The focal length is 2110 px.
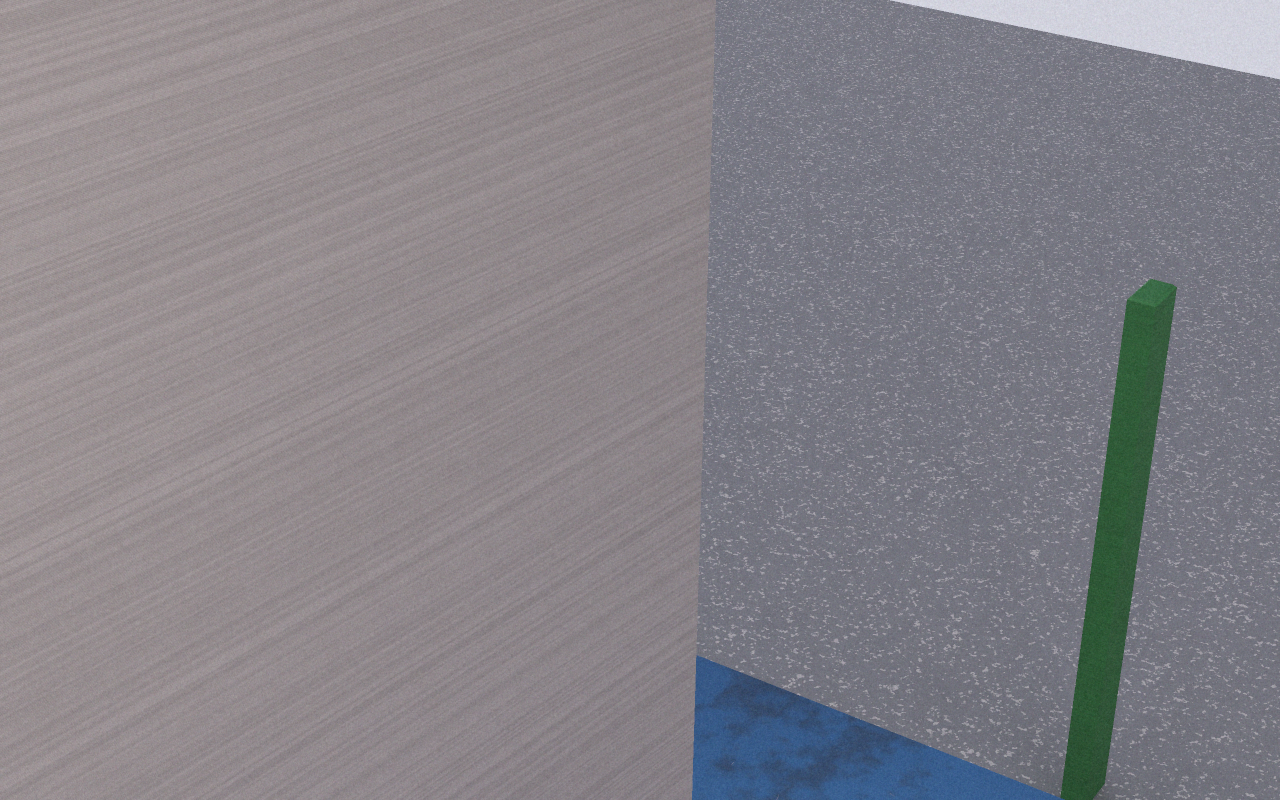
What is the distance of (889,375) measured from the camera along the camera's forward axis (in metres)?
3.500

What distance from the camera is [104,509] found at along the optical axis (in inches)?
15.47

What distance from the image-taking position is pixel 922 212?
4.110 metres

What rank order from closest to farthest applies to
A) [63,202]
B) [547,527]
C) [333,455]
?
1. [63,202]
2. [333,455]
3. [547,527]

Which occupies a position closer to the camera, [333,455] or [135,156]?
[135,156]

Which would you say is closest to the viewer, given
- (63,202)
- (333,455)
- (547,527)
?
(63,202)

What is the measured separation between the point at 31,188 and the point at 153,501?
0.072 metres

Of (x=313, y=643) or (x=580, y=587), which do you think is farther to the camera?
(x=580, y=587)

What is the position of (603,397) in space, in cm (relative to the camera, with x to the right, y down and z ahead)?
(-0.9, -0.1, 50.7)

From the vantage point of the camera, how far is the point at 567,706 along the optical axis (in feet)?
1.761

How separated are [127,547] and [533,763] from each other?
6.41 inches

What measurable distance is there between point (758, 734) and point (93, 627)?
0.788 m

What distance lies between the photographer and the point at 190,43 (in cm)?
37.4

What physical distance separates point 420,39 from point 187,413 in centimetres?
8.7

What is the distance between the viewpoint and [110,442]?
38.9 centimetres

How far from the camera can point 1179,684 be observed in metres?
2.741

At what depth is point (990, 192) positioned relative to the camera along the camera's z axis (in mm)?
4204

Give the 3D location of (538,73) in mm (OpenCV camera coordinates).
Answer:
(-22, -70, 450)

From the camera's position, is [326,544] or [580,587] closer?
[326,544]

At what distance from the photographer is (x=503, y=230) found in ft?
1.502

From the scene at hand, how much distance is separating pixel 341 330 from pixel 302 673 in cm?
7.7

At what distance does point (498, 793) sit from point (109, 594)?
153 millimetres

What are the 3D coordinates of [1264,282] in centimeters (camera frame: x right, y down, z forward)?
(113.7, -21.4, 384.2)
